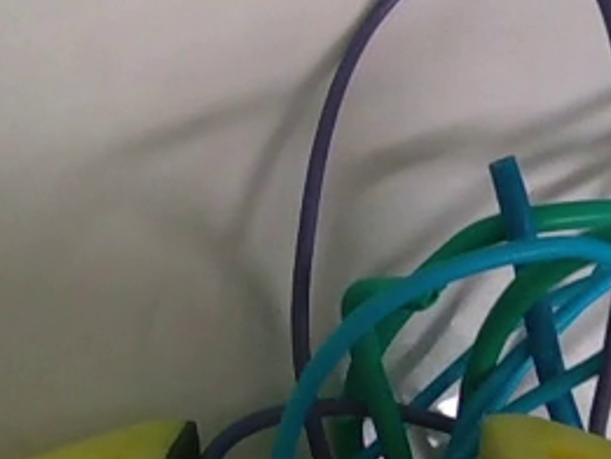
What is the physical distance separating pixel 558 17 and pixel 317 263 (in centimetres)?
4.8

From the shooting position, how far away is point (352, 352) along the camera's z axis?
0.096 metres

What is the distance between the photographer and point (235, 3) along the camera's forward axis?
0.100 meters

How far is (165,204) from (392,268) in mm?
28

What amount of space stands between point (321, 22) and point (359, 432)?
46 mm

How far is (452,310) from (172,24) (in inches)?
1.88

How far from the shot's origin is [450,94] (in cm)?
11.2

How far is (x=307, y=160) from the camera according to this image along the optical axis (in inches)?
4.09

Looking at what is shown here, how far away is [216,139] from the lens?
9.9cm

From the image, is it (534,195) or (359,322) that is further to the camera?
(534,195)

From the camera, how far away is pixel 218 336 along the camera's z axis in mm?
100

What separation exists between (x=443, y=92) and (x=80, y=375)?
53 millimetres

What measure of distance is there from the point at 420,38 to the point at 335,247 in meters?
0.028

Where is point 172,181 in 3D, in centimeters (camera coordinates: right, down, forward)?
(-1.4, -0.5, 9.7)

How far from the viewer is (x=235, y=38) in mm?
100

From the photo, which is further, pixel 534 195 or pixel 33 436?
pixel 534 195

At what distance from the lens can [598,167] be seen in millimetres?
123

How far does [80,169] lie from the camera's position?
9.3cm

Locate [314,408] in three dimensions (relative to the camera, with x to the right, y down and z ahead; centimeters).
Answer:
(0.1, 1.8, 9.8)

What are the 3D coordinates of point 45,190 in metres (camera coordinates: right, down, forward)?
(-0.026, -0.004, 0.091)
